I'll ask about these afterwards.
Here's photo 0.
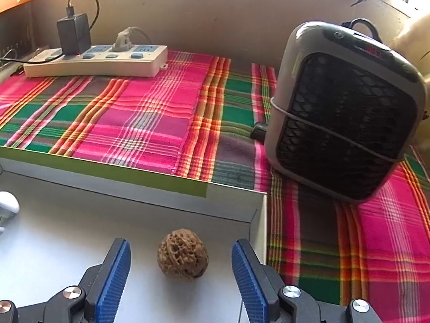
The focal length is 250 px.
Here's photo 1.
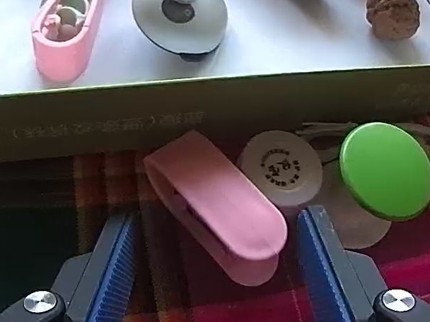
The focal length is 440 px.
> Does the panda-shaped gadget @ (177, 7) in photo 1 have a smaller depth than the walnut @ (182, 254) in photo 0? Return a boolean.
false
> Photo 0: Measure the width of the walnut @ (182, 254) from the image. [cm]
2.8
